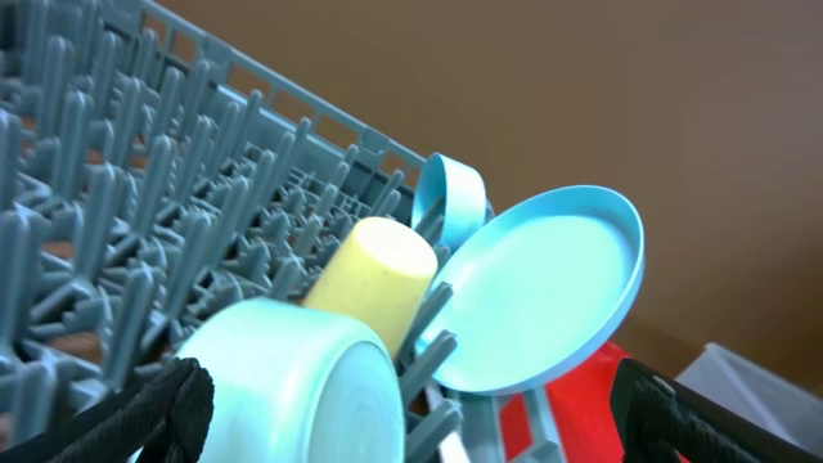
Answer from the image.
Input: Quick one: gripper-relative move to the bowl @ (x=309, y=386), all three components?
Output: left: 3.3 centimeters, down: 3.4 centimeters and forward: 3.0 centimeters
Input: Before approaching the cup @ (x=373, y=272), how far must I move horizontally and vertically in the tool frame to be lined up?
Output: left: 2.1 centimeters and down: 5.1 centimeters
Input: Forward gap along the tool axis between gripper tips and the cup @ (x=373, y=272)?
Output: 13.0 centimeters
